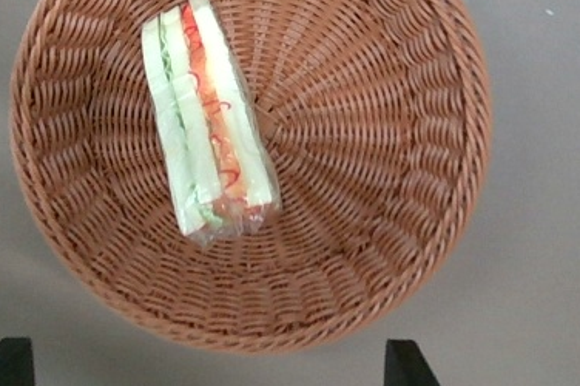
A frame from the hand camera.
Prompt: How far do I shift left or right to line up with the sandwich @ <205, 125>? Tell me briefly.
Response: Something like 1.5 centimeters left.

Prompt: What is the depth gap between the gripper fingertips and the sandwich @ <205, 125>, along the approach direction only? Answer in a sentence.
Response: I'd say 16.3 centimeters.

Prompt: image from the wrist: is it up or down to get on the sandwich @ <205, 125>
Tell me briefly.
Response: Up, in the image.

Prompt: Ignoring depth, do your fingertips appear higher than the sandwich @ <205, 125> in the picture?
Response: No.

